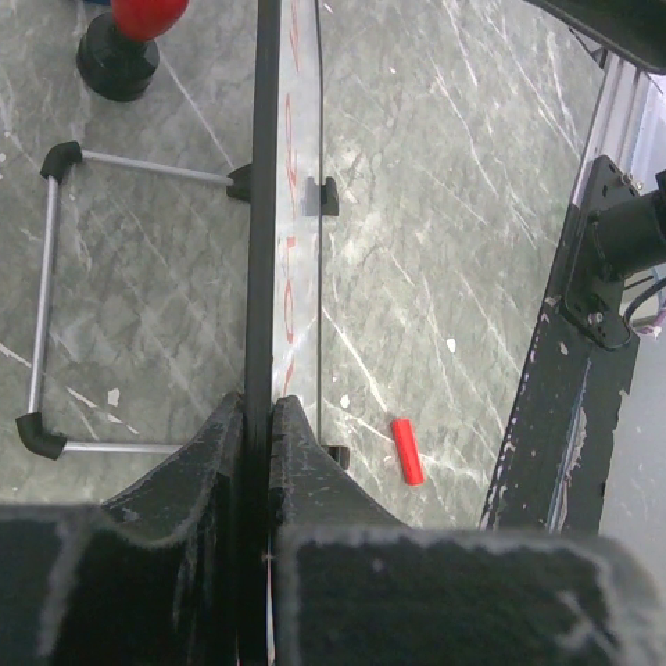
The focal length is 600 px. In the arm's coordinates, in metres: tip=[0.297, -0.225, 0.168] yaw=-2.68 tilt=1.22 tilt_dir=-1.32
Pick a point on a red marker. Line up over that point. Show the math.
Red marker: at (401, 426)
Going straight down, the gripper lands at: (103, 450)
Error right in the image ≈ 0.182 m
Error up in the image ≈ 0.025 m
Image right, in the arm's axes = (cos(yaw), sin(yaw)) = (cos(-2.68), sin(-2.68)) = (-0.895, -0.445)
Image up, in the arm's axes = (-sin(yaw), cos(yaw)) = (0.445, -0.895)
Move = error right * image right + error up * image up = 0.182 * (-0.895, -0.445) + 0.025 * (0.445, -0.895) = (-0.152, -0.103) m
New position = tip + move = (0.297, -0.225) + (-0.152, -0.103) = (0.145, -0.328) m
Length of the move = sqrt((-0.152)^2 + (-0.103)^2) = 0.184 m
Lined up before moving (within 0.02 m)? 0.184 >= 0.02, so no
